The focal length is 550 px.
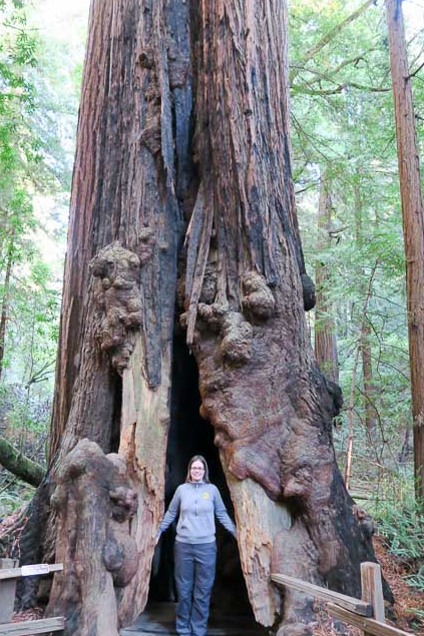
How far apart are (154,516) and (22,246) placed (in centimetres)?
929

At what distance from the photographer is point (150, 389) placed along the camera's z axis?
15.3 ft

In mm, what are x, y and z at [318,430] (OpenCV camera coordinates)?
(906, 957, 4720)

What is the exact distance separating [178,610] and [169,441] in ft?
5.15

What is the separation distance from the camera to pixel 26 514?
4.96 m

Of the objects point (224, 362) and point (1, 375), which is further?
point (1, 375)

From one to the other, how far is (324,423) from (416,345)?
213 centimetres

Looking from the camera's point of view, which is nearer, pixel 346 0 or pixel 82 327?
pixel 82 327

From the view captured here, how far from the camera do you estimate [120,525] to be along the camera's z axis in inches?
165

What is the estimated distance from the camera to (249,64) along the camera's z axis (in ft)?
17.0

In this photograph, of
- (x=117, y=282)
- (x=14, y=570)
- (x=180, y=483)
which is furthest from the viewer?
(x=180, y=483)

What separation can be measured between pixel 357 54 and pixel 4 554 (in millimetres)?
10128

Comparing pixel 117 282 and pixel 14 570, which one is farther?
pixel 117 282

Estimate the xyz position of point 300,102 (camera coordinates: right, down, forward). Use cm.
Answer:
(188, -459, 1150)

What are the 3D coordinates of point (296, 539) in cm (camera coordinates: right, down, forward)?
(67, 176, 443)

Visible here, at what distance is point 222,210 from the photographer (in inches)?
203

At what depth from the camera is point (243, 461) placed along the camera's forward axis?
446 centimetres

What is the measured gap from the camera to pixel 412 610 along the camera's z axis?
4.84 metres

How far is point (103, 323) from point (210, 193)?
64.5 inches

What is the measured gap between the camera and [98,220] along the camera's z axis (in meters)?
5.39

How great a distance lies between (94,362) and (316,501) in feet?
7.31

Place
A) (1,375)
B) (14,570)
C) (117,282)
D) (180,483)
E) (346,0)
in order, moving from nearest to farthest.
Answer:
1. (14,570)
2. (117,282)
3. (180,483)
4. (346,0)
5. (1,375)

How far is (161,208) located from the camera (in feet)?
17.2
